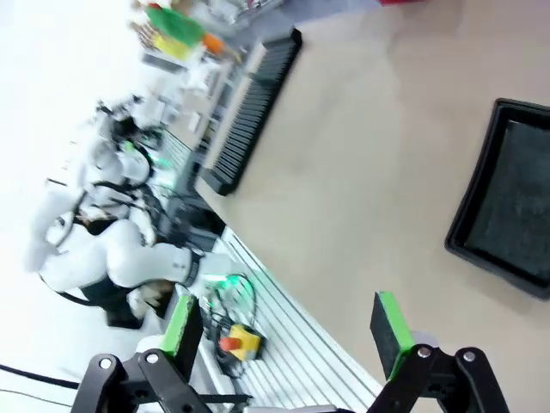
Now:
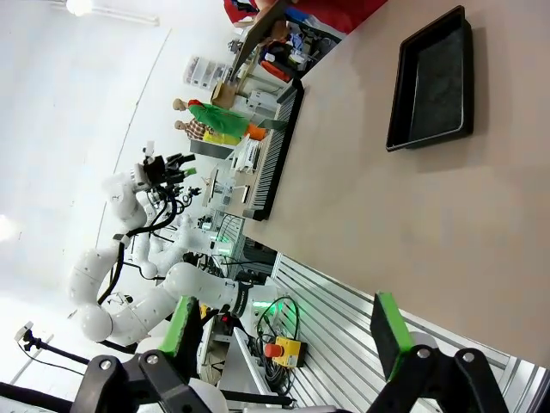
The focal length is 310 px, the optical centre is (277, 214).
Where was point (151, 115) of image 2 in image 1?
[104, 15]
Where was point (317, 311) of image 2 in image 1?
[280, 307]
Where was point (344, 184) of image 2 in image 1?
[357, 224]
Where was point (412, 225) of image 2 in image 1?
[445, 341]
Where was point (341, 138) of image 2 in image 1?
[359, 154]
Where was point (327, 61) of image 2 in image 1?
[344, 24]
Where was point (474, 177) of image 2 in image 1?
[530, 336]
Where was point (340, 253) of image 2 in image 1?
[341, 311]
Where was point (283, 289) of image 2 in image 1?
[238, 263]
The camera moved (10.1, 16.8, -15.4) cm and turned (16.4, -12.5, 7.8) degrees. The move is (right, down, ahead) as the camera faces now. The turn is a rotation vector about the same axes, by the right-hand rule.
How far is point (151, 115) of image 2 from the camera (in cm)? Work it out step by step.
Match in image 1: (104, 15)
Lens distortion: too large to triangulate
Estimated depth ≈ 485.7 cm
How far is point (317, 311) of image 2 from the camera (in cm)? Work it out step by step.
Match in image 1: (280, 307)
Lens distortion: small
Without the rotation = (280, 307) rotated by (-16.4, 12.5, -7.8) degrees = (377, 415)
Parallax in y = 415 − 311 = 104 px
Pixels from centre = 415 − 214 = 201 px
Depth = (focal length × move down − pixels from centre × move ahead) ÷ parallax = (310 × 16.8 − 201 × (-15.4)) ÷ 104 = (5208 − (-3095.4)) ÷ 104 = 8303.4 ÷ 104 = 79.8 cm
